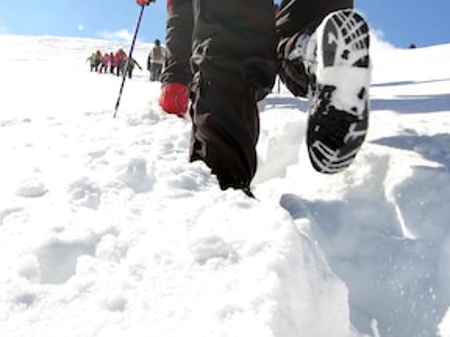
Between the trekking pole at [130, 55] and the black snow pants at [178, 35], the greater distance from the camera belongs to the trekking pole.
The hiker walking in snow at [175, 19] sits 378 cm from the camera.
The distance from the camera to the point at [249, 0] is 198 cm.
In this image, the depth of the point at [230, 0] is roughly 197 cm.
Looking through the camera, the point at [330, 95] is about 186 cm away.
